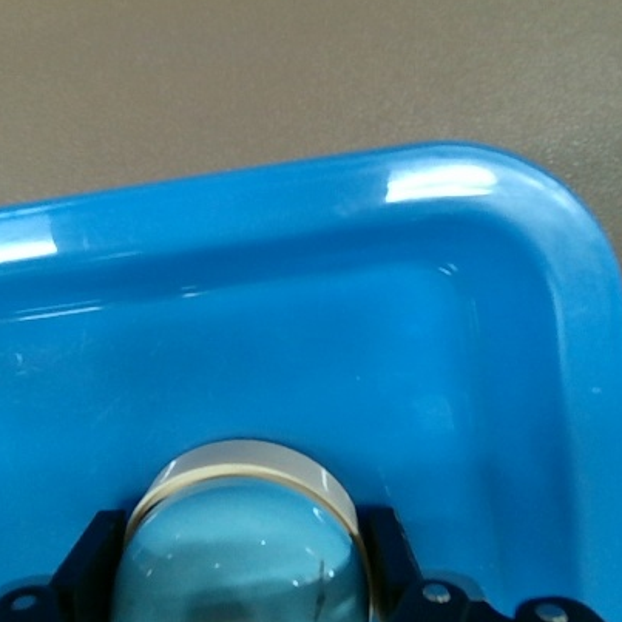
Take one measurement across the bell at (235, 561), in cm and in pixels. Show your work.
Physical size ≈ 5.5 cm
Edges: (121, 561), (368, 561)
Apparent size = 368 - 121 = 247 px
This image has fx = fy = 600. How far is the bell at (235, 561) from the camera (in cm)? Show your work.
Distance from the camera = focal length × physical size / apparent size = 600 × 5.5 / 247 = 13.4 cm
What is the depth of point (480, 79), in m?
0.143
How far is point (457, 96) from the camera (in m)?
0.144
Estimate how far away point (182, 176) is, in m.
0.150
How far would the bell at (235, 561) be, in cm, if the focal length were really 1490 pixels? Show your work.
Distance from the camera = focal length × physical size / apparent size = 1490 × 5.5 / 247 = 33.2 cm
